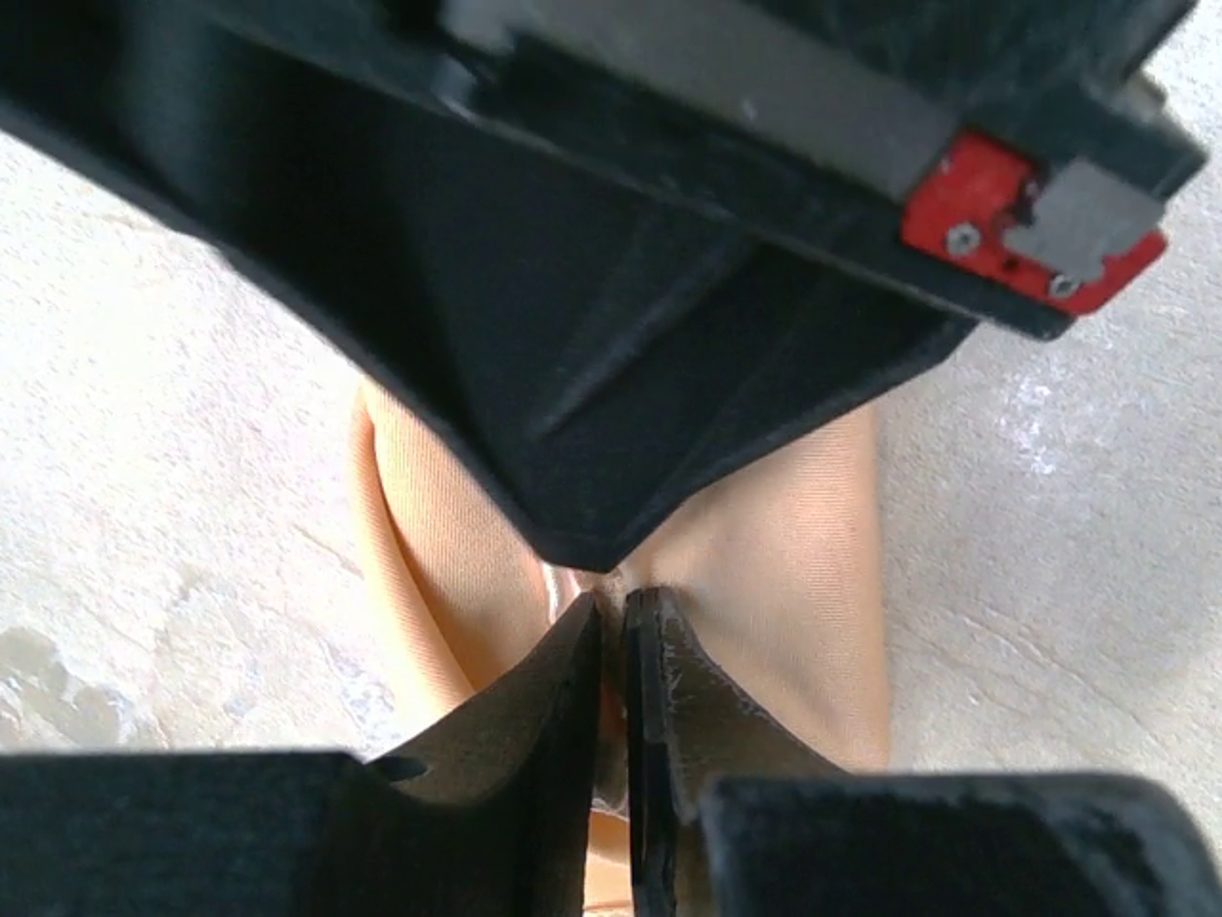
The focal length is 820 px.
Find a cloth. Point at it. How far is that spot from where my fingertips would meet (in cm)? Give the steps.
Where the fingertips would meet: pixel (627, 605), depth ≈ 14.8 cm
Cloth: pixel (762, 549), depth ≈ 14.3 cm
Forward = object depth - fingertip depth = 14.3 - 14.8 = -0.5 cm
Right of the fingertips ≈ 2.4 cm
Down from the fingertips ≈ -1.1 cm
Total distance = √(forward² + right² + down²) = √((-0.5)² + 2.4² + (-1.1)²) = 2.7 cm
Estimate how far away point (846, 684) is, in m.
0.152
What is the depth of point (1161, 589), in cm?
14.1
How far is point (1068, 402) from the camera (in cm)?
13.1
